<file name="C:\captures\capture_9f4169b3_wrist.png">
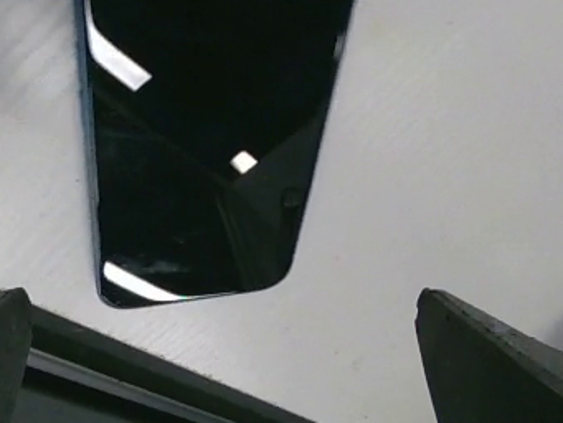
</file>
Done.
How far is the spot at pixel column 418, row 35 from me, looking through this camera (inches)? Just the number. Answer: 7.7
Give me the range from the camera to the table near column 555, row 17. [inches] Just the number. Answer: 8.2
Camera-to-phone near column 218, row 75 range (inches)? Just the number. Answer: 7.0
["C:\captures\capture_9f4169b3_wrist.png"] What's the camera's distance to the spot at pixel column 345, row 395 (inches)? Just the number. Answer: 13.4
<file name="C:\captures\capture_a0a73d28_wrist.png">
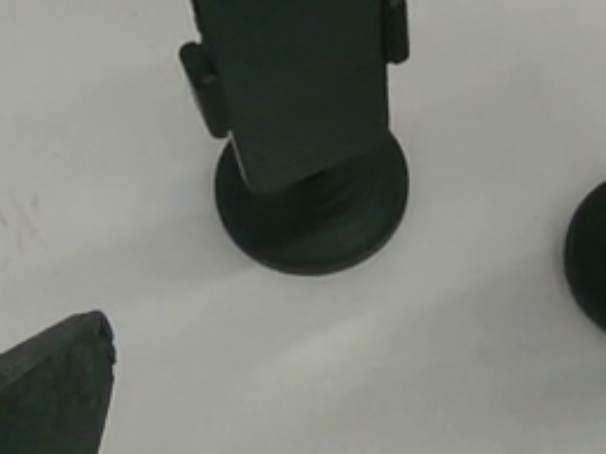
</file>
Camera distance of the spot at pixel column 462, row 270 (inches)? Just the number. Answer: 20.1
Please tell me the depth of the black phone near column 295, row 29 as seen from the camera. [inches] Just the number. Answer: 13.5
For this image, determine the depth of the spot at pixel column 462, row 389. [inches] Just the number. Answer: 18.9
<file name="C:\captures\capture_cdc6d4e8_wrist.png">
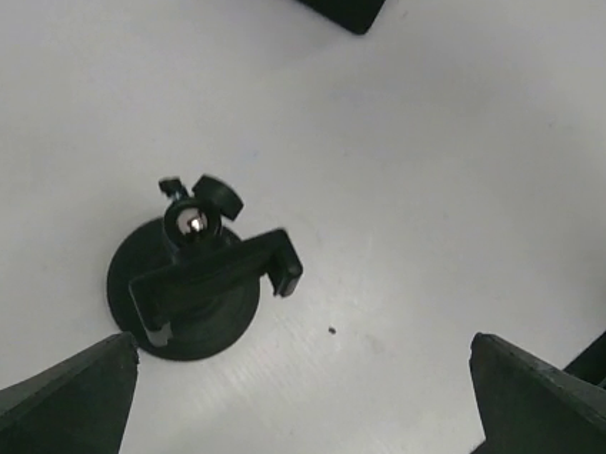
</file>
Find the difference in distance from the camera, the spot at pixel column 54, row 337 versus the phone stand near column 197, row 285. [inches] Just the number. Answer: 5.8
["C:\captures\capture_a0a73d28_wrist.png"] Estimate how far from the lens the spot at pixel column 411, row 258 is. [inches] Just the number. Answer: 20.3
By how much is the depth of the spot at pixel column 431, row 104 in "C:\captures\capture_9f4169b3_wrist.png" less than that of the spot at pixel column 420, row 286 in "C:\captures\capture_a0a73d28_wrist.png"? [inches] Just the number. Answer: 11.5
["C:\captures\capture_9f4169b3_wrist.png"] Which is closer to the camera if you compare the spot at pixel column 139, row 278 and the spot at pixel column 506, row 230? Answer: spot at pixel column 139, row 278
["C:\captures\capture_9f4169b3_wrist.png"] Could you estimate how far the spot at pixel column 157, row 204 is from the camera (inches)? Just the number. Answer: 7.9
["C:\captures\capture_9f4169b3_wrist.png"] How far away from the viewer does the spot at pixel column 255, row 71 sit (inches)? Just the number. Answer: 7.1
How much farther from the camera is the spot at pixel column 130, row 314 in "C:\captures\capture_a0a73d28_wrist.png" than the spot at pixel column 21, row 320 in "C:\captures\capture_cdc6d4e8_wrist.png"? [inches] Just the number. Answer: 4.7
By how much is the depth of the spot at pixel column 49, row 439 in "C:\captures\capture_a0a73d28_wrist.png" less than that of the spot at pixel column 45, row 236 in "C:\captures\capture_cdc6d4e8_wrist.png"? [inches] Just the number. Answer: 11.3
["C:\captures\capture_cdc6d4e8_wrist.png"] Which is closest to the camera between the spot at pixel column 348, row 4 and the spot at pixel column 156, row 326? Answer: spot at pixel column 156, row 326
